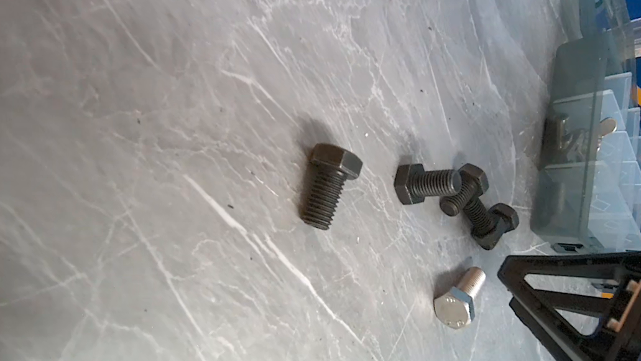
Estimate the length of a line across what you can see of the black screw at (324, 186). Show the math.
True span ≈ 3.5 cm
Edges: (308, 223), (342, 148)
Span in pixels = √((342 - 308)² + (223 - 148)²) = 82 px
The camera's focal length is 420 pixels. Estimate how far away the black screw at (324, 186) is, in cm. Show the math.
Depth = focal length × true span / span in pixels = 420 × 3.5 / 82 = 17.9 cm
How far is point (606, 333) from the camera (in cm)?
20.6
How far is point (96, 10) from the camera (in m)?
0.13
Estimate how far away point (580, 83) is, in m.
0.41
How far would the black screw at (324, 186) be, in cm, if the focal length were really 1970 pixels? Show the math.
Depth = focal length × true span / span in pixels = 1970 × 3.5 / 82 = 84.1 cm
